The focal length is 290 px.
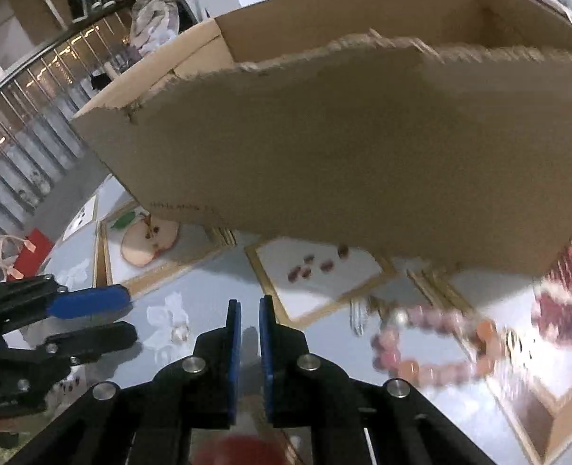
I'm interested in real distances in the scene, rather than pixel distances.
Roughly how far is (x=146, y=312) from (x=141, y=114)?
0.431 feet

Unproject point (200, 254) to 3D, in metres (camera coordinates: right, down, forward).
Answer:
(-0.061, 0.016, 0.200)

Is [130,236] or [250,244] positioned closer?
[250,244]

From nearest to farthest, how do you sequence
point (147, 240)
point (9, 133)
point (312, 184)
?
point (312, 184)
point (147, 240)
point (9, 133)

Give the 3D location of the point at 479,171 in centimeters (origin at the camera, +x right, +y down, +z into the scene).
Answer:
(7.2, -2.2, 8.9)

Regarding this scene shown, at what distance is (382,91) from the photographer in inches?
3.18

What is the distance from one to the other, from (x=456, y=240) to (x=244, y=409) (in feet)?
0.433

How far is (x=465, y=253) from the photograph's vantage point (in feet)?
0.419

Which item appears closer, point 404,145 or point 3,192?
point 404,145

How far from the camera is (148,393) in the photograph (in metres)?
0.062

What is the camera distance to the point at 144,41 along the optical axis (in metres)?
1.491

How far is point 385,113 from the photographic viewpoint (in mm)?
87

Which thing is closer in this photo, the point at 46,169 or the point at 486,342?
the point at 486,342

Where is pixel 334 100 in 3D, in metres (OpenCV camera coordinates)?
(0.017, -0.044, 0.090)

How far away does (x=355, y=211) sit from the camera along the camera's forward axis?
0.449 ft

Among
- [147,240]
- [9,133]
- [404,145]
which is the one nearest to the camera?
[404,145]

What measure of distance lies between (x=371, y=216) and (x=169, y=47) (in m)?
0.245

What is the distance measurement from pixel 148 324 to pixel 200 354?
0.370ft

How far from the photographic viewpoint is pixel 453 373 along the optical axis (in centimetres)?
10.8

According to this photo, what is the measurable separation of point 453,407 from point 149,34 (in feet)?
7.281

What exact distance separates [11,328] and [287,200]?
0.686ft

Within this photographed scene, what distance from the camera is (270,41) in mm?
277

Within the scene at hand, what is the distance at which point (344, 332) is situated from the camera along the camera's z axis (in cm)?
13.8
